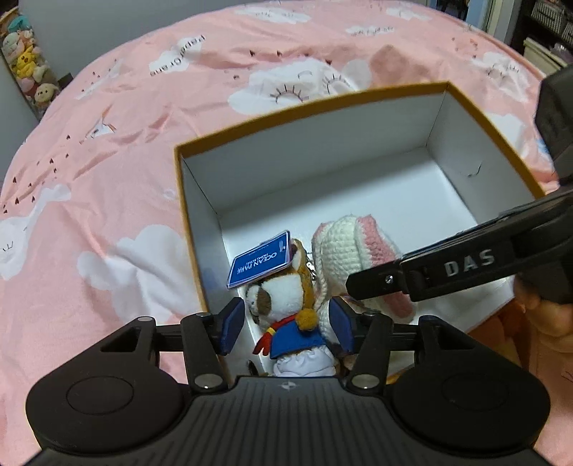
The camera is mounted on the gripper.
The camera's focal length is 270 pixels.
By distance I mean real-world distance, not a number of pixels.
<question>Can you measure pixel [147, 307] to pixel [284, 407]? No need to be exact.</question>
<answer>Looks like 21 centimetres.</answer>
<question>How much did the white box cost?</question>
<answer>I can't tell the price of the box from a photo.</answer>
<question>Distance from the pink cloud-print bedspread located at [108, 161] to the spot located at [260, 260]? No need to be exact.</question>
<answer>Somewhere around 31 centimetres.</answer>
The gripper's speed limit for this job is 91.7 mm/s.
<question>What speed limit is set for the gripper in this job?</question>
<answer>The gripper's speed limit is 91.7 mm/s.</answer>
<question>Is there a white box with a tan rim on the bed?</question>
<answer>Yes, there is.</answer>
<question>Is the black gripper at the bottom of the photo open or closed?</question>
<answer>The gripper is open, with its two fingers apart.</answer>
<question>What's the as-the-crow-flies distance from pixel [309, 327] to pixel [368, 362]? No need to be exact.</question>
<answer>About 11 centimetres apart.</answer>
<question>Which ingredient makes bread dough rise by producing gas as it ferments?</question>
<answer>Yeast.</answer>
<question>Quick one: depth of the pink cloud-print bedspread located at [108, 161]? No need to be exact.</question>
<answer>Depth: 33 centimetres.</answer>
